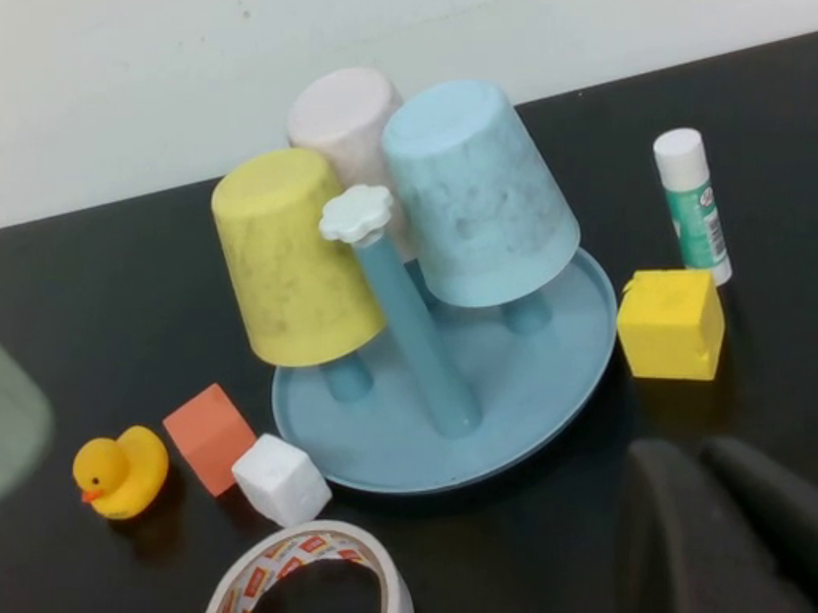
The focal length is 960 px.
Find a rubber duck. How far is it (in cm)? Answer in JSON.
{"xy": [121, 475], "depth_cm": 46.4}
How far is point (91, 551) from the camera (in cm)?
47.6
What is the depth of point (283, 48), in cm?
64.0
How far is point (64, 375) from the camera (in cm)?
60.5
